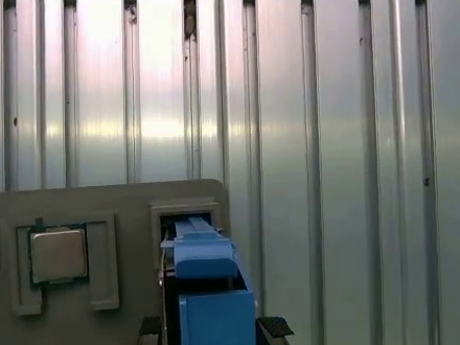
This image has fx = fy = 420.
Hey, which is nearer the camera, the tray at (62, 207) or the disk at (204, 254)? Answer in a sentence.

For the tray at (62, 207) versus the disk at (204, 254), closer to the camera is the disk.

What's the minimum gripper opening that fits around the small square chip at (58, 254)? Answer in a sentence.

The small square chip at (58, 254) measures 33 mm across.

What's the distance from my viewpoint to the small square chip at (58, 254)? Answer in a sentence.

The small square chip at (58, 254) has a depth from the camera of 252 mm.

